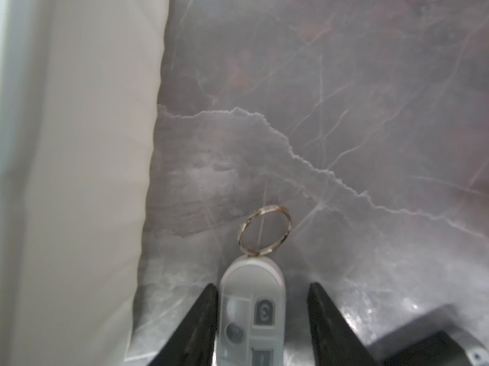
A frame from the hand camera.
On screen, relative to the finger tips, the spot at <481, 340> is lower.
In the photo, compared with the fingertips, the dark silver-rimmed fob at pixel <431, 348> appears lower.
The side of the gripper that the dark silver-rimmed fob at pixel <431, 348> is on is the right.
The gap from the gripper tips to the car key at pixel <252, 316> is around 0.014 m.
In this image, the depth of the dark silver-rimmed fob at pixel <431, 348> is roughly 0.084 m.
